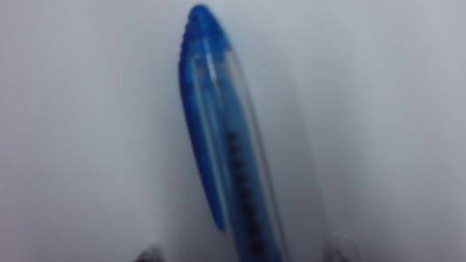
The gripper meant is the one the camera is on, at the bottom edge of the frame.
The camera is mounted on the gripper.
1. left/right + up/down from the tool axis to the pen at (x=225, y=138)
left by 0.4 cm, up by 2.0 cm
2. How far ahead of the fingertips, in the direction they point, is the pen at (x=225, y=138)?
2.1 cm
